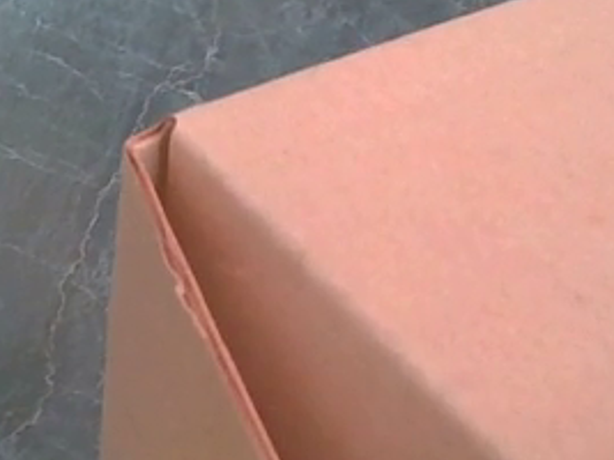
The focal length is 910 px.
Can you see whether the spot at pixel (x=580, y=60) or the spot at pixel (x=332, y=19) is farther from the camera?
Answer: The spot at pixel (x=332, y=19).
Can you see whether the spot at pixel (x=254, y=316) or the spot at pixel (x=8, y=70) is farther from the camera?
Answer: The spot at pixel (x=8, y=70).
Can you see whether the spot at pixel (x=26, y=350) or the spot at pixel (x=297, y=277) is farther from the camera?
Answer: The spot at pixel (x=26, y=350).
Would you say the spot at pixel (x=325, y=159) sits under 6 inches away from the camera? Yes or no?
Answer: Yes.
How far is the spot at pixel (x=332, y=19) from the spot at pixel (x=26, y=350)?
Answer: About 4.3 inches.
